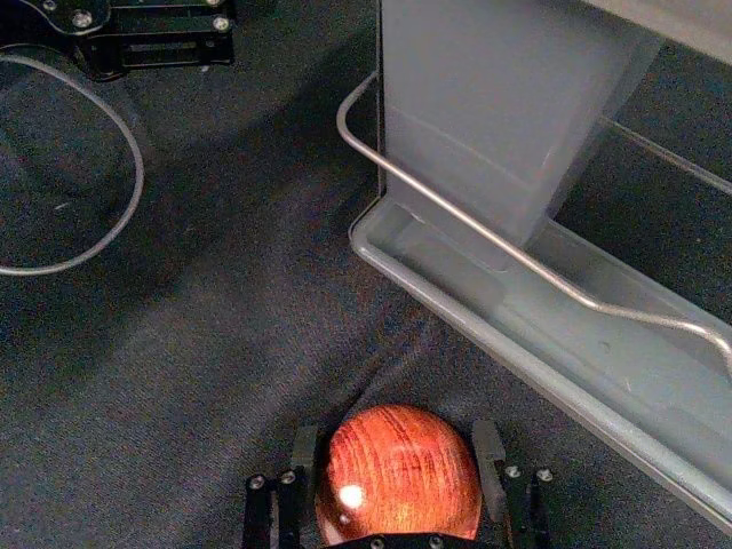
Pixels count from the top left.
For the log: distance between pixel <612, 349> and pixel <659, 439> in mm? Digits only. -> 37
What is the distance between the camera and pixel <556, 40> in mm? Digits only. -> 84
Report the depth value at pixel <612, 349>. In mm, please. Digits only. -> 188
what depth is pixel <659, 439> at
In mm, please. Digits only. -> 172
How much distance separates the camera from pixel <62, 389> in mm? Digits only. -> 200
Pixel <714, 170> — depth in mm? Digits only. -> 233
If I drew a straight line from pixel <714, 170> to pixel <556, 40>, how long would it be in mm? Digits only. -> 208
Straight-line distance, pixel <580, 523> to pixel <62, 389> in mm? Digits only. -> 225
